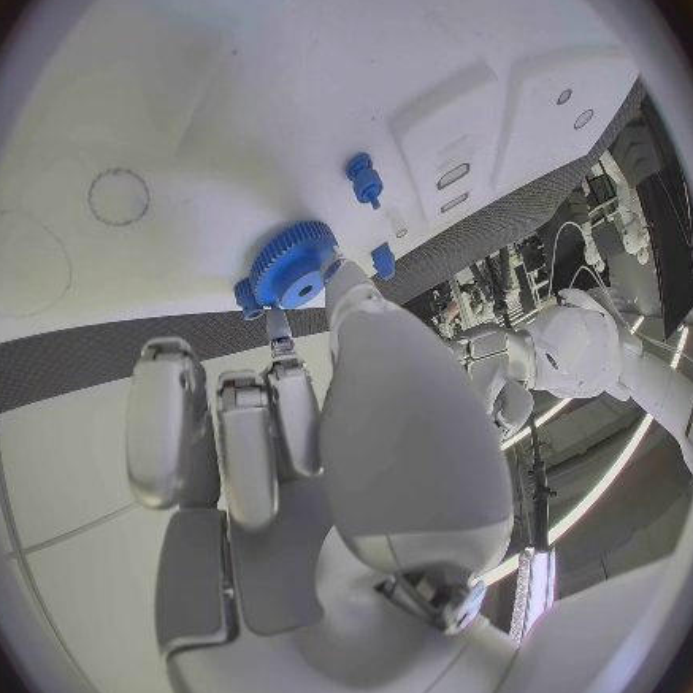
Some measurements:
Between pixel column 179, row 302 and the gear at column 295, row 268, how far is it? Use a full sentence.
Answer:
The real-world distance between the gear at column 295, row 268 and pixel column 179, row 302 is approximately 0.082 meters.
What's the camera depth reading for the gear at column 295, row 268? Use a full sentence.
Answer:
The camera sees the gear at column 295, row 268 at a depth of 0.118 meters.
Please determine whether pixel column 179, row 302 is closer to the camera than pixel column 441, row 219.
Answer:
yes
